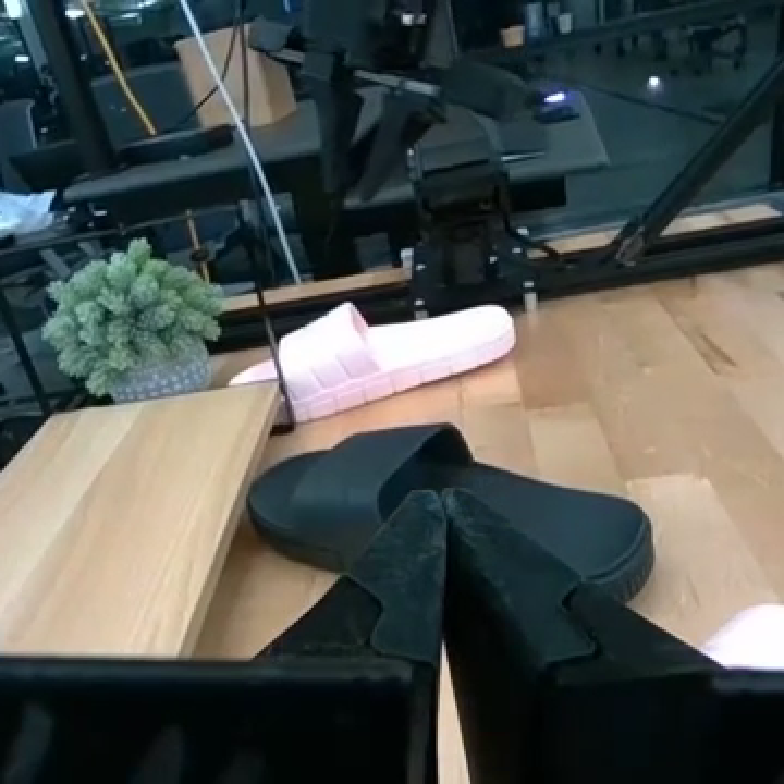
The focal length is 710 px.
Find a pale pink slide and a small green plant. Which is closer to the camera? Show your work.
Pale pink slide: at (774, 639), depth ≈ 21.1 cm
Small green plant: at (131, 323), depth ≈ 58.1 cm
Comparison: 21.1 < 58.1
Closer to the camera: pale pink slide
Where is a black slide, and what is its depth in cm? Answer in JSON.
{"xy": [323, 499], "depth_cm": 39.6}
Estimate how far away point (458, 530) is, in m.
0.087
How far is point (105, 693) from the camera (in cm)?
3.4
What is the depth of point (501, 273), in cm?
70.1
